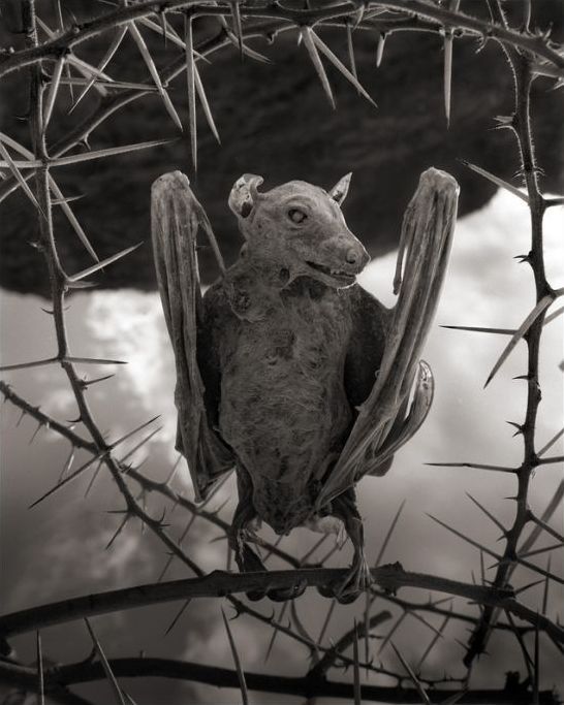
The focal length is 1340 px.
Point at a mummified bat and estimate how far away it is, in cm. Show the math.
Location: (298, 351)
Endpoints: (291, 596), (298, 181)
Size in the image = √((298 − 291)² + (596 − 181)²) = 415 px
Actual size ≈ 14.0 cm
Depth = focal length × actual size / size in the image = 1340 × 14.0 / 415 = 45.2 cm
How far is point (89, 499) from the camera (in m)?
0.623
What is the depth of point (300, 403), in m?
0.449
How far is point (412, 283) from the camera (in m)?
0.436
